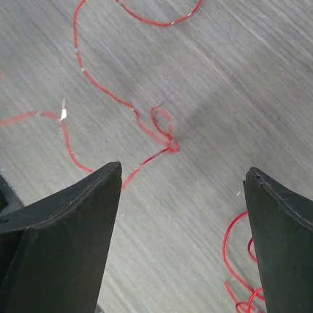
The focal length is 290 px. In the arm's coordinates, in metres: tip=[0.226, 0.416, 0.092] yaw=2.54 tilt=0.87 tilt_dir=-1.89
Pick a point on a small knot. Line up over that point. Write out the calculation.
Small knot: at (169, 144)
Spot straight below the gripper: (212, 157)
Error right in the image ≈ -0.036 m
Error up in the image ≈ 0.008 m
Image right, in the arm's axes = (cos(yaw), sin(yaw)) = (cos(2.54), sin(2.54)) = (-0.824, 0.566)
Image up, in the arm's axes = (-sin(yaw), cos(yaw)) = (-0.566, -0.824)
Move = error right × image right + error up × image up = -0.036 × (-0.824, 0.566) + 0.008 × (-0.566, -0.824) = (0.025, -0.027) m
New position = tip + move = (0.226, 0.416) + (0.025, -0.027) = (0.251, 0.389) m
Length of the move = √(0.025² + (-0.027)²) = 0.037 m
Lined up before the move (within 0.02 m)? 0.037 ≥ 0.02, so no
